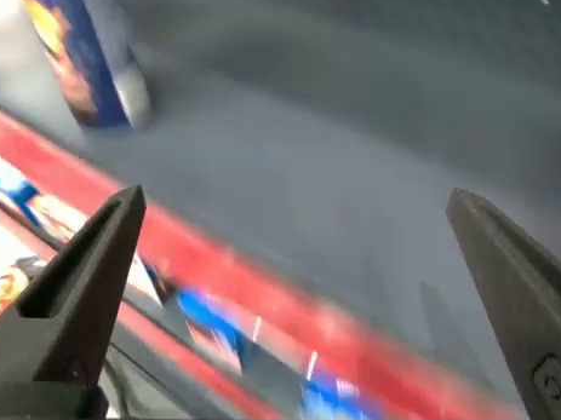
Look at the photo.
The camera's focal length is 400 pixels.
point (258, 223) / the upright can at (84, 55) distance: 0.17 meters
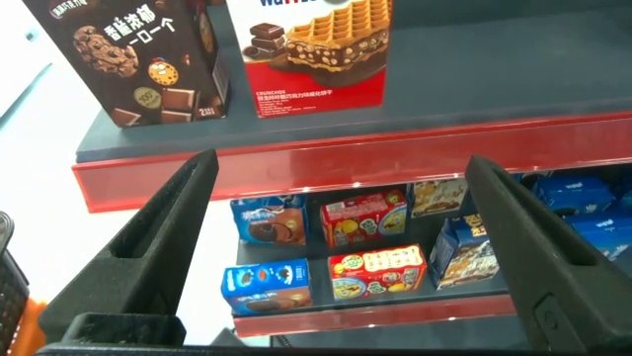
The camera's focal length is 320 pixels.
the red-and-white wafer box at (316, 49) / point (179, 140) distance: 0.11 meters
